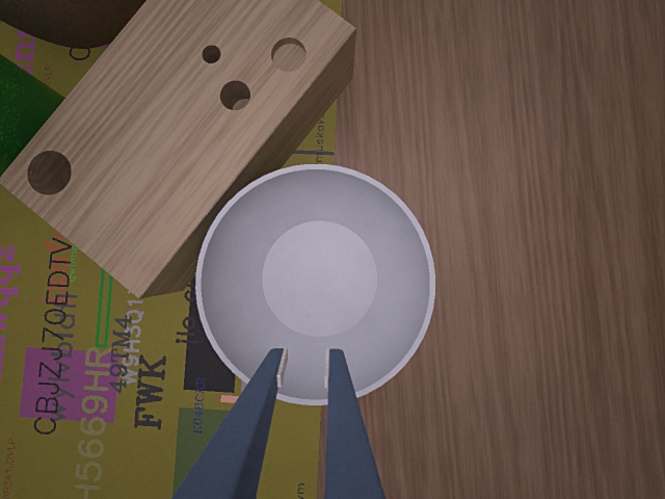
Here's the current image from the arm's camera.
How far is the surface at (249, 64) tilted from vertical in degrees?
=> 90
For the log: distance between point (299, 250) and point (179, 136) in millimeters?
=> 82
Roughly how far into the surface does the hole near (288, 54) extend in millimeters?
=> 4
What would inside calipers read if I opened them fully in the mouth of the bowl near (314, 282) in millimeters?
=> 106
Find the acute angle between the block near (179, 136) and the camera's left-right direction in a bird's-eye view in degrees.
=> 52
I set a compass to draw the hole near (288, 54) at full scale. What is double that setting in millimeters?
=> 17
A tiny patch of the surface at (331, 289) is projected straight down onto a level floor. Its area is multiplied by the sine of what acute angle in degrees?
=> 90
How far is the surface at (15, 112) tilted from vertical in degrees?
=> 2
